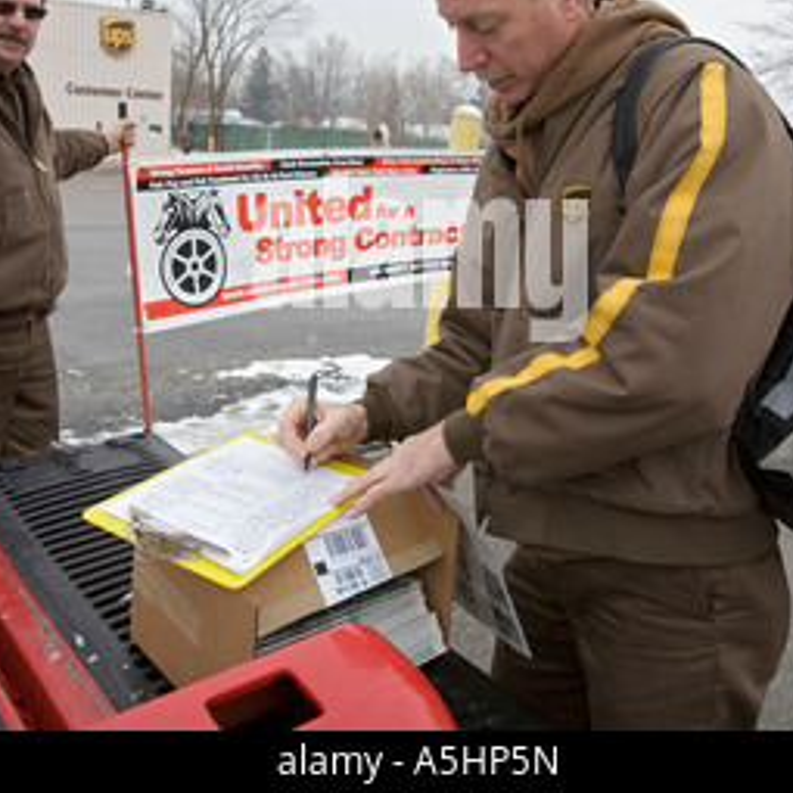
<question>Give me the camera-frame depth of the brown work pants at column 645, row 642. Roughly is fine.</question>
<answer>1.21m</answer>
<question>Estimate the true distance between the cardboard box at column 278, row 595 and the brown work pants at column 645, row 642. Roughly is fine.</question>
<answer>0.45m</answer>
